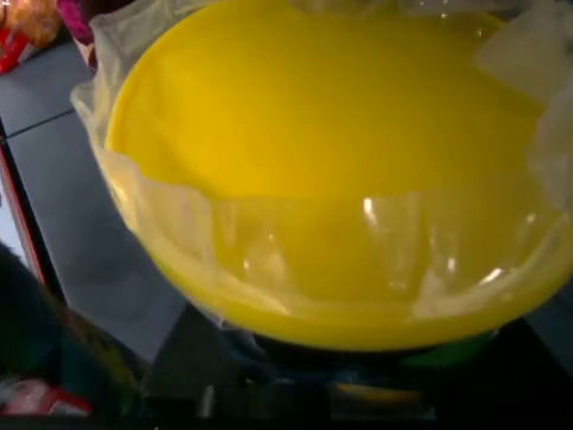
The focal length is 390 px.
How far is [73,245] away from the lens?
34.0cm

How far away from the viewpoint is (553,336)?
249 mm

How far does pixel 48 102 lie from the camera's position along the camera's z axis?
50.0cm

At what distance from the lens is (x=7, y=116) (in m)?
0.49

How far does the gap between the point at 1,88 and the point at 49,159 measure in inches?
8.02

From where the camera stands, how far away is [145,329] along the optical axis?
0.28m

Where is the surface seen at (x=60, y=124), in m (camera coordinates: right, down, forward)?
(-0.260, -0.104, 0.461)

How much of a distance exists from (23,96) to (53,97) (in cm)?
4.1

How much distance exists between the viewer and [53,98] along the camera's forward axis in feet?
1.66

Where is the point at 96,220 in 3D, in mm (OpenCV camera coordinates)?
(-169, 5, 357)

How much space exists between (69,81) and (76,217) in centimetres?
26.6

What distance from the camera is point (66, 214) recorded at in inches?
14.34

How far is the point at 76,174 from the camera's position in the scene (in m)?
0.40

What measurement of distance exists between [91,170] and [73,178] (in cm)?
1.8

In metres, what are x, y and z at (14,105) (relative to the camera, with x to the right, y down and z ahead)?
(-0.338, -0.137, 0.502)

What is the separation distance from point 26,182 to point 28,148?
58 mm

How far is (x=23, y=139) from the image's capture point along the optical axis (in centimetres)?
44.8
